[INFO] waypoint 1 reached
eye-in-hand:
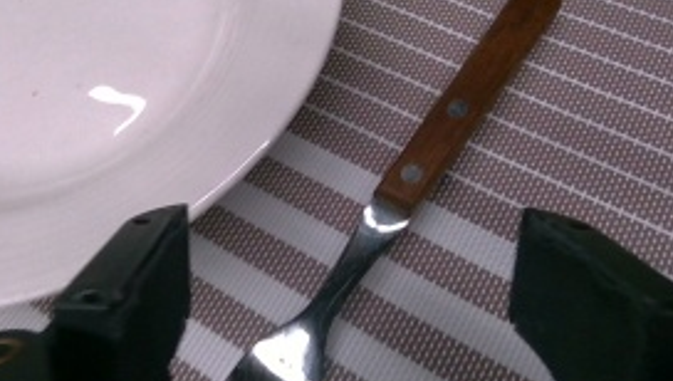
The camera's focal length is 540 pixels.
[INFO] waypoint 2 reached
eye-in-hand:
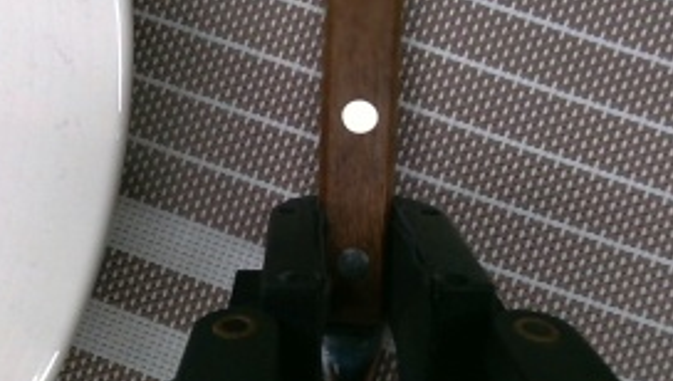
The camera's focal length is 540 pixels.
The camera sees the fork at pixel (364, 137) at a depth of 89 mm.
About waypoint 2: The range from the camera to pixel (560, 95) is 119 mm.
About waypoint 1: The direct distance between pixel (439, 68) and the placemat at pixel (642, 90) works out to 66 mm.
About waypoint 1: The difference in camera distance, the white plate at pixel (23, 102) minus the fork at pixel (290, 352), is 32 mm.
